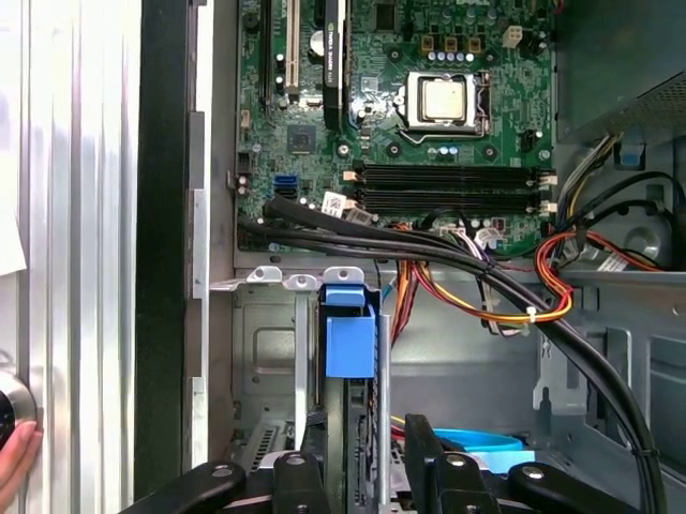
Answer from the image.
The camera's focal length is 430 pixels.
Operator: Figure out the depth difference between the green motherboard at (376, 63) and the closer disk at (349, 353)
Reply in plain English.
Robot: From the camera, the green motherboard at (376, 63) is more distant than the disk at (349, 353) by 14.6 centimeters.
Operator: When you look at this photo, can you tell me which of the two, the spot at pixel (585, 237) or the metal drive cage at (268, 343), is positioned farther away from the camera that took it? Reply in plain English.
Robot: Between the spot at pixel (585, 237) and the metal drive cage at (268, 343), the object deeper in the scene is the metal drive cage at (268, 343).
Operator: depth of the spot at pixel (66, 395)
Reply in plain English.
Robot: The camera is separated from the spot at pixel (66, 395) by 33.3 centimeters.
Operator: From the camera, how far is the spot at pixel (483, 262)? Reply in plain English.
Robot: As far as I can tell, the spot at pixel (483, 262) is 26.6 centimeters from the camera.
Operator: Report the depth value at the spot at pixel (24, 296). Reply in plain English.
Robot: Looking through the camera, the spot at pixel (24, 296) is about 33.2 centimeters away.
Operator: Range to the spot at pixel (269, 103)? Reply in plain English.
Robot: Seen from the camera, the spot at pixel (269, 103) lies at a depth of 31.8 centimeters.
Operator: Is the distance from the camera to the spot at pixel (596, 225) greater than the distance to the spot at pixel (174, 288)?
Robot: Yes
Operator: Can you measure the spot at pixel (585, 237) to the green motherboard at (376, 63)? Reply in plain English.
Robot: As the crow flies, the spot at pixel (585, 237) to the green motherboard at (376, 63) is 20.0 centimeters.
